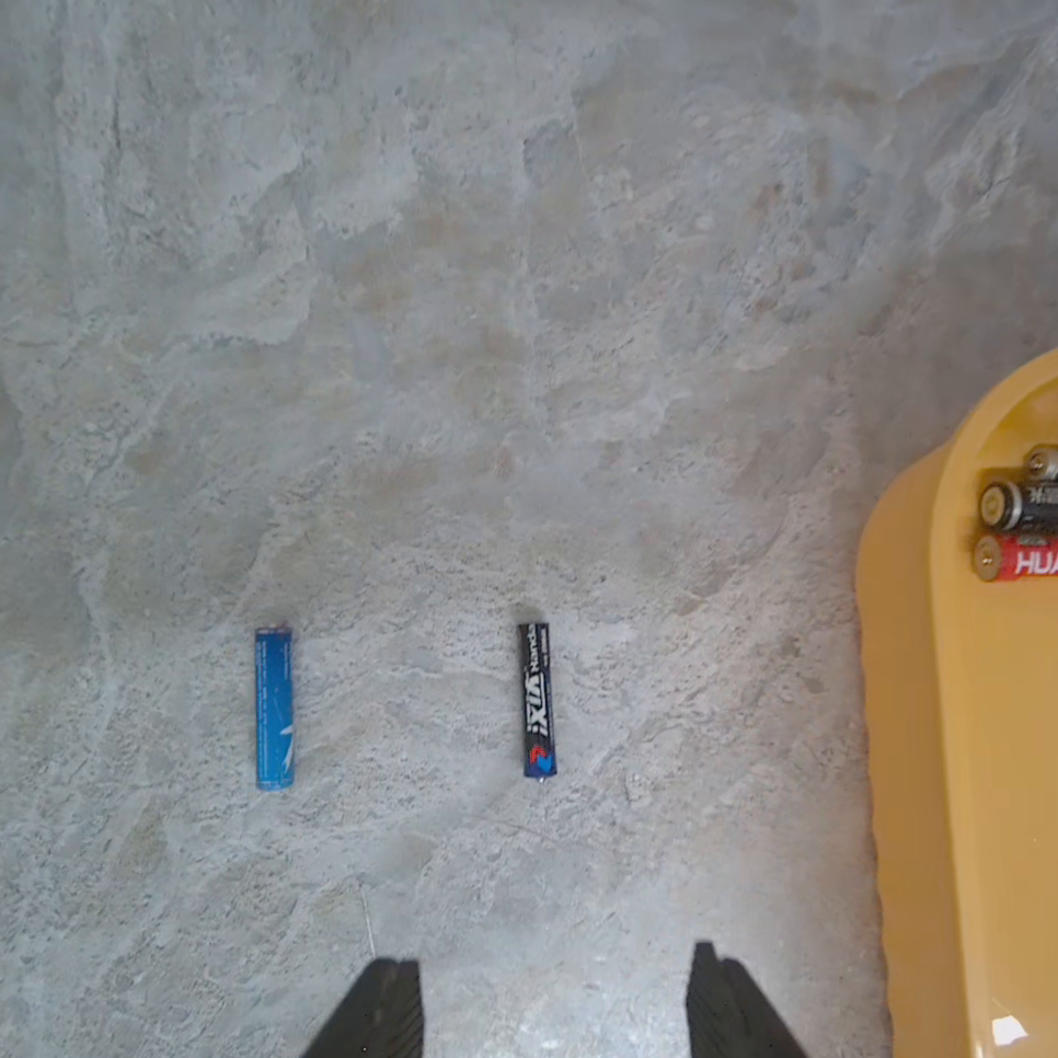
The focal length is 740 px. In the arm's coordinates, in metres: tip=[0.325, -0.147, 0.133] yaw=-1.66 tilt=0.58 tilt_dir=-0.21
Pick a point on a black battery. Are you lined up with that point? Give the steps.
Black battery: at (536, 700)
Spot straight below the gripper: (535, 789)
Error right in the image ≈ 0.000 m
Error up in the image ≈ 0.024 m
Image right, in the arm's axes = (cos(yaw), sin(yaw)) = (cos(-1.66), sin(-1.66)) = (-0.089, -0.996)
Image up, in the arm's axes = (-sin(yaw), cos(yaw)) = (0.996, -0.089)
Move = error right × image right + error up × image up = 0.000 × (-0.089, -0.996) + 0.024 × (0.996, -0.089) = (0.024, -0.002) m
New position = tip + move = (0.325, -0.147) + (0.024, -0.002) = (0.349, -0.149) m
Distance to move = √(0.024² + (-0.002)²) = 0.024 m
Lined up (within 0.02 m)? 0.024 ≥ 0.02, so no
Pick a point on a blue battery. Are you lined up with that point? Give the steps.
Blue battery: at (273, 708)
Spot straight below the gripper: (535, 789)
Error right in the image ≈ -0.073 m
Error up in the image ≈ 0.024 m
Image right, in the arm's axes = (cos(yaw), sin(yaw)) = (cos(-1.66), sin(-1.66)) = (-0.089, -0.996)
Image up, in the arm's axes = (-sin(yaw), cos(yaw)) = (0.996, -0.089)
Move = error right × image right + error up × image up = -0.073 × (-0.089, -0.996) + 0.024 × (0.996, -0.089) = (0.030, 0.071) m
New position = tip + move = (0.325, -0.147) + (0.030, 0.071) = (0.355, -0.076) m
Distance to move = √(0.030² + 0.071²) = 0.077 m
Lined up (within 0.02 m)? 0.077 ≥ 0.02, so no
